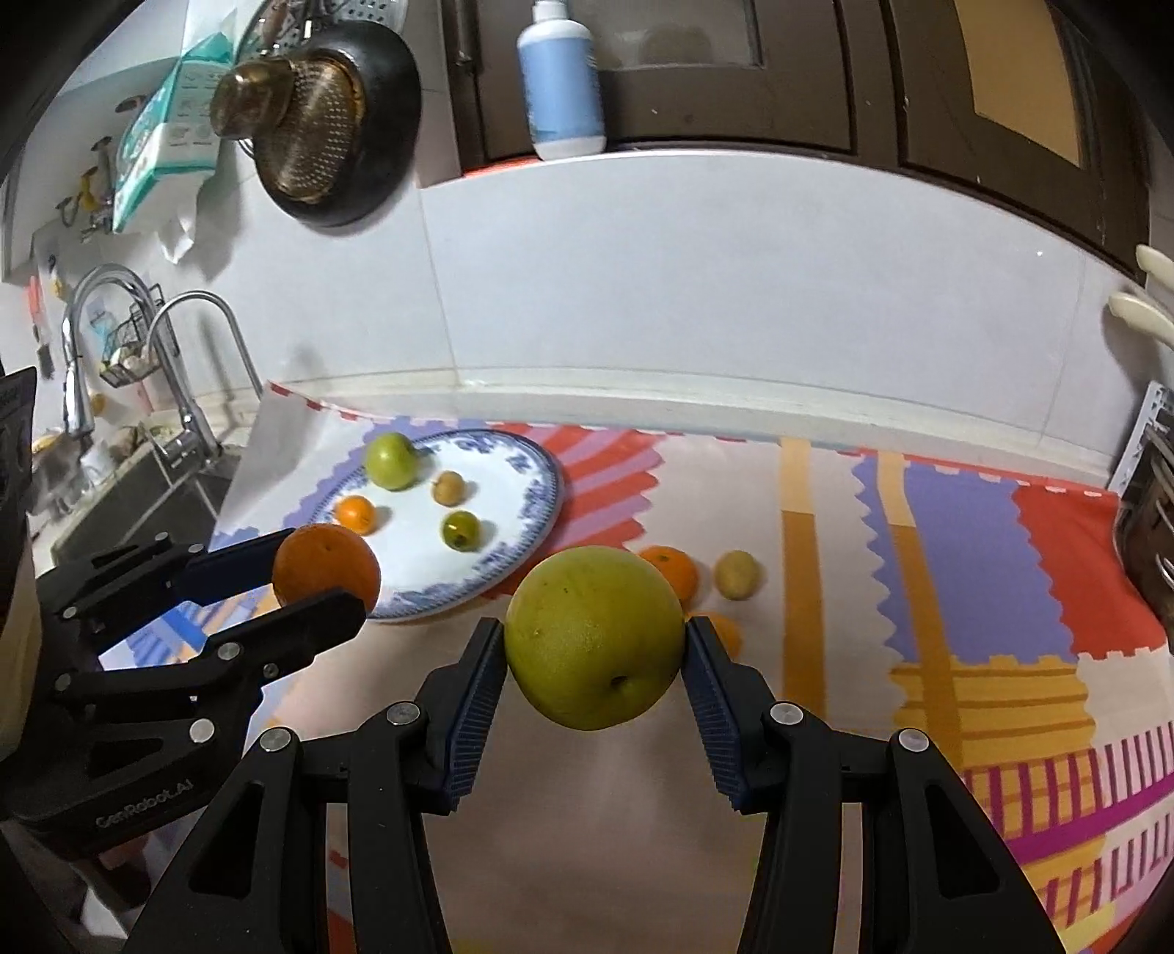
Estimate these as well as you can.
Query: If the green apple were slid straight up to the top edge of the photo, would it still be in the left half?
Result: yes
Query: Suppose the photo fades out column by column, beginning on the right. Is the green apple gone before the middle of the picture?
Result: no
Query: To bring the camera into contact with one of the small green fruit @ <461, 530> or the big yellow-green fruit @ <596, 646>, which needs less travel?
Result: the big yellow-green fruit
